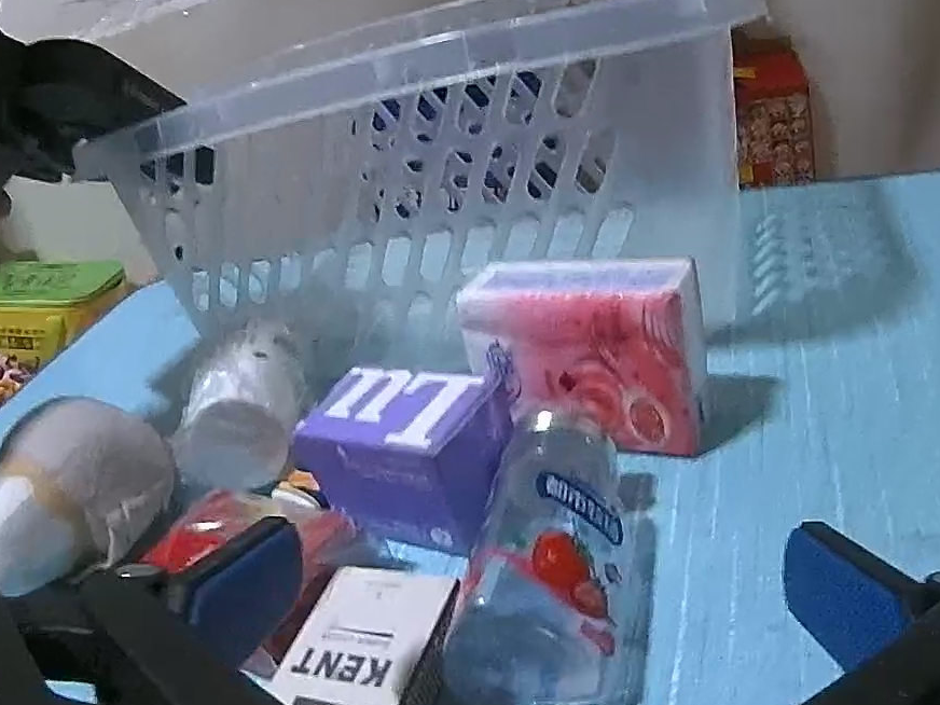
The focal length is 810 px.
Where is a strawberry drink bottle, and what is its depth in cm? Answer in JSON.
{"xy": [554, 565], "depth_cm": 16.0}
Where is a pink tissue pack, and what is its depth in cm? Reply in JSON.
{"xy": [588, 349], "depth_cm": 22.1}
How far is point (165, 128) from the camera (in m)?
0.251
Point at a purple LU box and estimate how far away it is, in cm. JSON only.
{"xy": [406, 442], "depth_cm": 19.9}
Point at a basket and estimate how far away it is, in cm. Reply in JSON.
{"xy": [470, 51], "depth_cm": 21.6}
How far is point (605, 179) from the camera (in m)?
0.240
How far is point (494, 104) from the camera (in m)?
0.227
